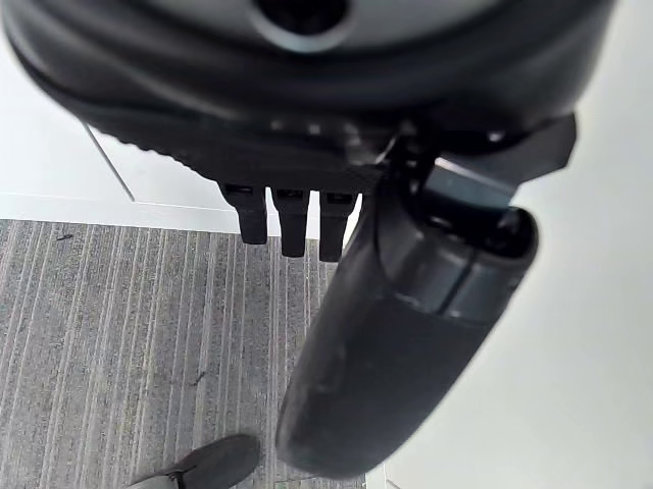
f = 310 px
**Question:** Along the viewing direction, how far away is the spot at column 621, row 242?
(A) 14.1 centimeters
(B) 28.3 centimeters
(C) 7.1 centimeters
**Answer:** A

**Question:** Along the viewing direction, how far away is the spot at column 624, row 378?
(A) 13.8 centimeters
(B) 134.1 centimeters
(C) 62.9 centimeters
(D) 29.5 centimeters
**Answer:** A

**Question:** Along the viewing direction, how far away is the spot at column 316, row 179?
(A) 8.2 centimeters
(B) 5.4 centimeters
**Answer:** A

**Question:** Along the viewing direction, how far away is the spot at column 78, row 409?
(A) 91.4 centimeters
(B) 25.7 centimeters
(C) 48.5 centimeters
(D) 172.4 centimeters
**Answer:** C

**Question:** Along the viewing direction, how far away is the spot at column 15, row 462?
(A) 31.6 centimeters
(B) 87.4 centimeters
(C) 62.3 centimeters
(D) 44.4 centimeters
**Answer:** D

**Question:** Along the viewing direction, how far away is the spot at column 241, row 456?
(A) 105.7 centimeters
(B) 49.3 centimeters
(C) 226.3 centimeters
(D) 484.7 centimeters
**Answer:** B

